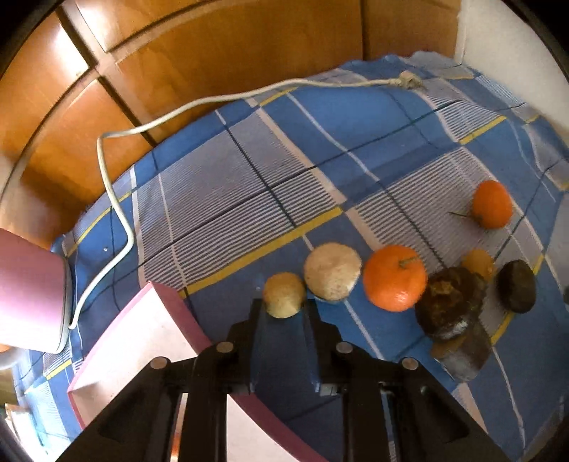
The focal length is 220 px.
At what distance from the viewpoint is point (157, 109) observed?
8.27 inches

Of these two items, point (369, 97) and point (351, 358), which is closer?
point (351, 358)

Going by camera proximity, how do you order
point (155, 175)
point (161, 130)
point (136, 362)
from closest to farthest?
point (136, 362) < point (155, 175) < point (161, 130)

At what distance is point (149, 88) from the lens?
0.589 ft

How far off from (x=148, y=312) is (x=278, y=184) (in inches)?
5.55

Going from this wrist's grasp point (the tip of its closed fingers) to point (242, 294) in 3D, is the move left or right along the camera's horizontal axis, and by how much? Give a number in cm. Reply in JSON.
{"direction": "left", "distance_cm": 2.7}

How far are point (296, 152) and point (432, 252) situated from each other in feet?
0.463

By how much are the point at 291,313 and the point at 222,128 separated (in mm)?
206

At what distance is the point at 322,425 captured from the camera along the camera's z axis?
9.8 cm

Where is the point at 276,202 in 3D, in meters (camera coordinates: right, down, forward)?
(-0.005, -0.034, 0.167)

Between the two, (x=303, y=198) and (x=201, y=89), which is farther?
(x=201, y=89)

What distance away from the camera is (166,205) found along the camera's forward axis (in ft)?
0.620

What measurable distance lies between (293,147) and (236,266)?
12.0 centimetres

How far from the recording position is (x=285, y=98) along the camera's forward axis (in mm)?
198

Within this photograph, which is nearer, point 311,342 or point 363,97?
point 311,342

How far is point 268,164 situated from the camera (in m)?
0.185

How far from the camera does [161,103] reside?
0.674 feet

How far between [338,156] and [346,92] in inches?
3.51

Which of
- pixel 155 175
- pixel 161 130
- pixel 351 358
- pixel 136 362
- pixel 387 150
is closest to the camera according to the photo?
pixel 351 358

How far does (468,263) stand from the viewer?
107 millimetres

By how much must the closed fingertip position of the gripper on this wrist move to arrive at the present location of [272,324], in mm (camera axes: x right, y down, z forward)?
(-6, 14, 0)

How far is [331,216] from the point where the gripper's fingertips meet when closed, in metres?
0.071

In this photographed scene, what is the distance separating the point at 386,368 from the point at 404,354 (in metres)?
0.067

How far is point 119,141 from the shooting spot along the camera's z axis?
0.209 meters

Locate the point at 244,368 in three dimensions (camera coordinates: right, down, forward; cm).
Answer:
(-1.3, 4.1, 6.5)

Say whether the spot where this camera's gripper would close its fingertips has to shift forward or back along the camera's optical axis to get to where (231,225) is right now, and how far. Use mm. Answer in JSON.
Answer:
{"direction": "forward", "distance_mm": 35}

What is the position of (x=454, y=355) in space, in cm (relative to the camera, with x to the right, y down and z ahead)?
(9.3, 5.8, 7.9)
